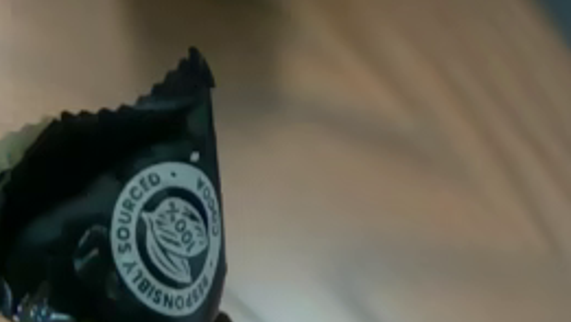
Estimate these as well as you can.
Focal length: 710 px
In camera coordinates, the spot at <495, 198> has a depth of 24.5 centimetres.
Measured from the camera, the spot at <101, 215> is 7.2 centimetres away.
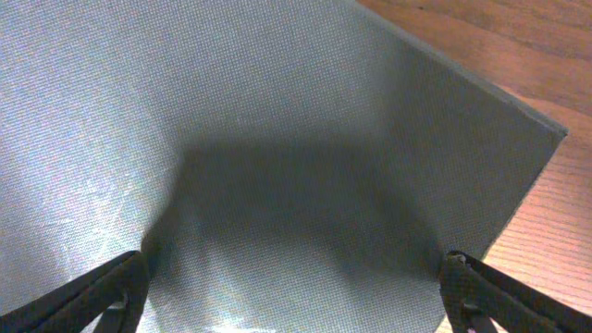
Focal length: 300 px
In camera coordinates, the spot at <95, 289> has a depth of 6.9 centimetres.
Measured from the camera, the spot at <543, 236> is 17.9 centimetres away.
